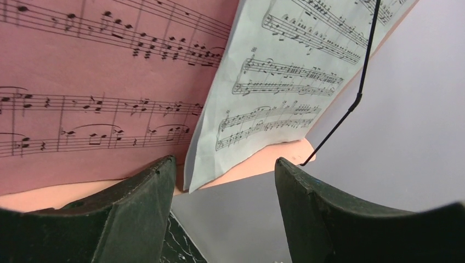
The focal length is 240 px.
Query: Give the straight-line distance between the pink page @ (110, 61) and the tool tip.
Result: about 85mm
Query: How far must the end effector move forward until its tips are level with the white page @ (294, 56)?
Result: about 69mm
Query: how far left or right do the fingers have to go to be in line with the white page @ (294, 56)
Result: 50mm right
